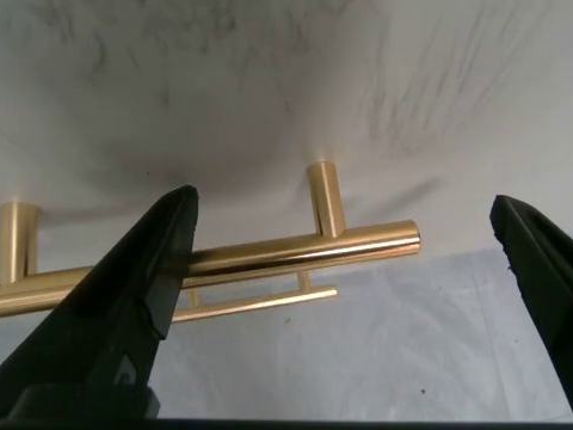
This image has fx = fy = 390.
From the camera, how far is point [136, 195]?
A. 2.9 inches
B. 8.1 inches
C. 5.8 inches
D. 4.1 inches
C

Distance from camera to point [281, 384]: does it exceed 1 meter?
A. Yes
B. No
B

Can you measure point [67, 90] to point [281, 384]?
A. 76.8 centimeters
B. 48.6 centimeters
B

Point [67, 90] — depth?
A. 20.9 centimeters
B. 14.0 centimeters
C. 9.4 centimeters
C

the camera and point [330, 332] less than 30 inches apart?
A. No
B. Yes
B

